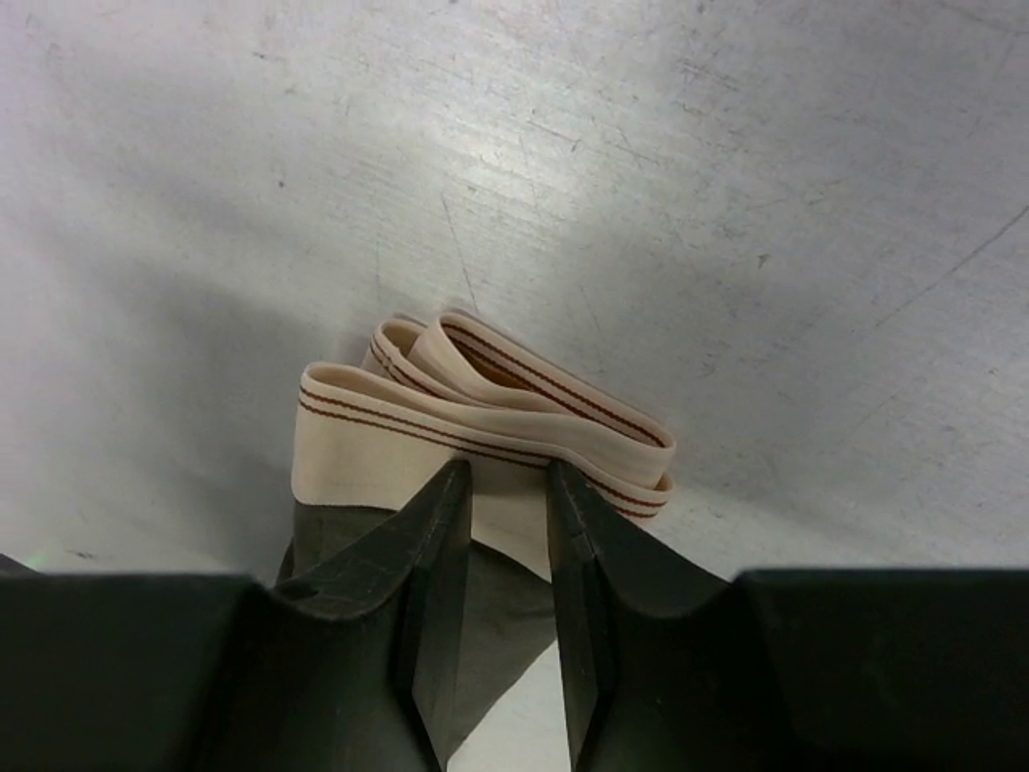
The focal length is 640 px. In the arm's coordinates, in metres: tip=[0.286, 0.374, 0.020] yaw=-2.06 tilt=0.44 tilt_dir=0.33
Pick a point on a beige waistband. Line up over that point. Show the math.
Beige waistband: at (444, 390)
Going straight down, the gripper lands at: (498, 463)
Error right in the image ≈ -0.014 m
Error up in the image ≈ 0.016 m
Image right, in the arm's axes = (cos(yaw), sin(yaw)) = (cos(-2.06), sin(-2.06)) = (-0.470, -0.883)
Image up, in the arm's axes = (-sin(yaw), cos(yaw)) = (0.883, -0.470)
Move = error right * image right + error up * image up = -0.014 * (-0.470, -0.883) + 0.016 * (0.883, -0.470) = (0.021, 0.005) m
New position = tip + move = (0.286, 0.374) + (0.021, 0.005) = (0.307, 0.379) m
Distance to move = sqrt(0.021^2 + 0.005^2) = 0.022 m
Lined up before the move (within 0.02 m)? 0.022 >= 0.02, so no
